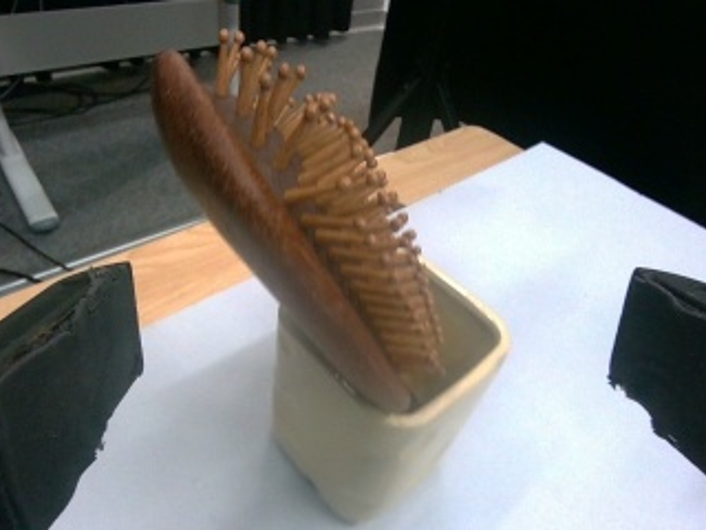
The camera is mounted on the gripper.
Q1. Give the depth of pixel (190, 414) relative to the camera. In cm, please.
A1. 27.4 cm

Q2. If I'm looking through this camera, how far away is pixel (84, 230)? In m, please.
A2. 1.238 m

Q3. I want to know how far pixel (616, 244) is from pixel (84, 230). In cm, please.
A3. 123.8 cm

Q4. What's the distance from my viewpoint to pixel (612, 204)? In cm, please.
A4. 51.2 cm

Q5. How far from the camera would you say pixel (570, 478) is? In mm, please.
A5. 285 mm

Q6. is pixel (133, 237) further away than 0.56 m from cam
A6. yes

